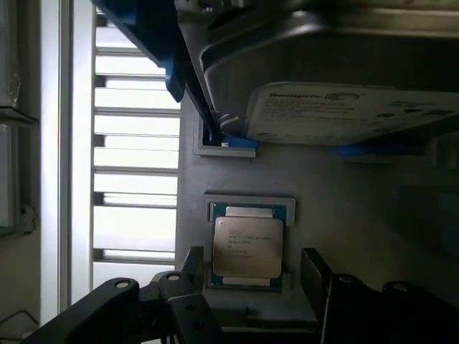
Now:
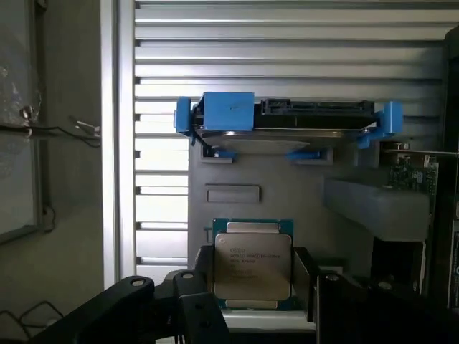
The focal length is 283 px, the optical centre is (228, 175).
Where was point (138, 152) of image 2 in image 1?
[101, 136]
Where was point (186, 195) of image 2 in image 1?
[173, 207]
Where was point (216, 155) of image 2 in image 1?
[225, 144]
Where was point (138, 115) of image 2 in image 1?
[100, 78]
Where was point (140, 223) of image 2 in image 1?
[100, 249]
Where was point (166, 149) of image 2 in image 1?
[143, 133]
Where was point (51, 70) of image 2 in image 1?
[33, 52]
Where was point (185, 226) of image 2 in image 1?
[171, 257]
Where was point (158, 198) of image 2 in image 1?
[129, 211]
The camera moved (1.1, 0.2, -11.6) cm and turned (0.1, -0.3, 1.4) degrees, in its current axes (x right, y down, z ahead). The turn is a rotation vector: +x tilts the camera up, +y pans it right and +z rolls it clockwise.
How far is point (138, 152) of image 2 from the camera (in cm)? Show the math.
Match in image 1: (101, 136)
Lens distortion: small
Without the rotation = (101, 136) rotated by (-0.1, 0.3, -1.4) degrees = (102, 140)
Parallax in x = 102 - 138 = -36 px
Pixels from centre = 102 - 228 = -126 px
Depth = (focal length · move right - pixels from centre · move ahead) / parallax = (283 · 1.1 - (-126) · (-11.6)) / (-36) = (311.3 - 1461.6) / (-36) = -1150.3 / (-36) = 32.0 cm
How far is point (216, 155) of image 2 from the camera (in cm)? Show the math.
Match in image 1: (225, 144)
Lens distortion: small
Without the rotation = (225, 144) rotated by (-0.1, 0.3, -1.4) degrees = (226, 145)
Parallax in x = 226 - 216 = 10 px
Pixels from centre = 226 - 228 = -2 px
Depth = (focal length · move right - pixels from centre · move ahead) / parallax = (283 · 1.1 - (-2) · (-11.6)) / 10 = (311.3 - 23.2) / 10 = 288.1 / 10 = 28.8 cm
